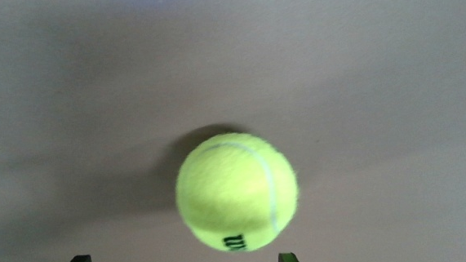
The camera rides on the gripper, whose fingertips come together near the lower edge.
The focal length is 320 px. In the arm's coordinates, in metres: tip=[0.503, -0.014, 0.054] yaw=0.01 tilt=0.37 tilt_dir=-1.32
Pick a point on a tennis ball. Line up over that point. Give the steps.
Tennis ball: pixel (236, 184)
Spot straight below the gripper: (181, 192)
Offset right in the picture ≈ 0.027 m
Offset up in the picture ≈ 0.039 m
Picture right, in the arm's axes = (cos(yaw), sin(yaw)) = (cos(0.01), sin(0.01)) = (1.000, 0.010)
Picture up, in the arm's axes = (-sin(yaw), cos(yaw)) = (-0.010, 1.000)
Move = offset right × picture right + offset up × picture up = 0.027 × (1.000, 0.010) + 0.039 × (-0.010, 1.000) = (0.027, 0.039) m
New position = tip + move = (0.503, -0.014) + (0.027, 0.039) = (0.530, 0.025) m
Length of the move = √(0.027² + 0.039²) = 0.047 m
Lined up already (within 0.02 m)? 0.047 ≥ 0.02, so no
